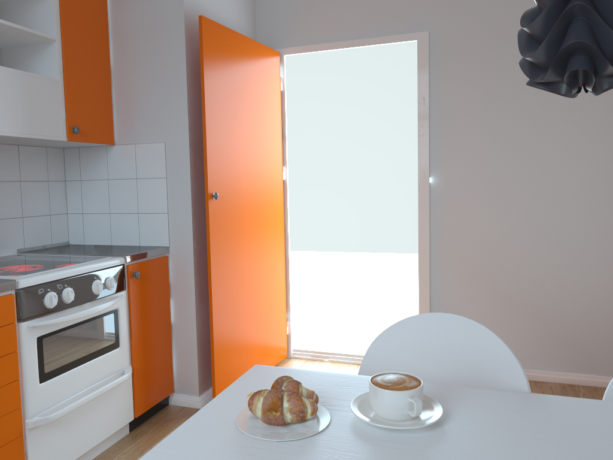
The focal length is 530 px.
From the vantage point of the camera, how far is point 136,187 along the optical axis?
2863 millimetres

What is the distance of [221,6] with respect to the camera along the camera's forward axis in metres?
3.06

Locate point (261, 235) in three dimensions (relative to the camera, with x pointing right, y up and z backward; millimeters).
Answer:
(-175, -71, -3233)

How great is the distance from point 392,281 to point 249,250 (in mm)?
9227

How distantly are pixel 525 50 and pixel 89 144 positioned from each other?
2458 millimetres

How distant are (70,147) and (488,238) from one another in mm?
2450

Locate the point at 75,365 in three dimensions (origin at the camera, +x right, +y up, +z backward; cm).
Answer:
(-89, -58, -219)

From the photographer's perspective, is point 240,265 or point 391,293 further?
point 391,293

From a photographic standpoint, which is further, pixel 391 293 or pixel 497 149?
pixel 391 293

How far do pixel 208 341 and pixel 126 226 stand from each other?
0.77m

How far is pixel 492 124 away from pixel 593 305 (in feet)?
3.82

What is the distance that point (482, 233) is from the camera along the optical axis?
3147mm

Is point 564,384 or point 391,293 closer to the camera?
point 564,384

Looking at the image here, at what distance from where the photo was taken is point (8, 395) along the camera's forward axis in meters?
1.87

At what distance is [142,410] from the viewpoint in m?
2.61

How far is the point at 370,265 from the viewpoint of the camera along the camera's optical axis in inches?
564

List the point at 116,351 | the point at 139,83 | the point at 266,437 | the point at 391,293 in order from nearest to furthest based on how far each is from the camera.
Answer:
the point at 266,437 → the point at 116,351 → the point at 139,83 → the point at 391,293

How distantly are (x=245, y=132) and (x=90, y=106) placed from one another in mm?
834

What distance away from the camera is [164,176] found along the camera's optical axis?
279cm

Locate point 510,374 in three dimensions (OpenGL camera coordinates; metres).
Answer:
(0.46, -0.31, -1.11)

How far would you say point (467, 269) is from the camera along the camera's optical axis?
319 centimetres

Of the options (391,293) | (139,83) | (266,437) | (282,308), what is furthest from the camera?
(391,293)

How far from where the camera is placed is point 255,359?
3181 millimetres
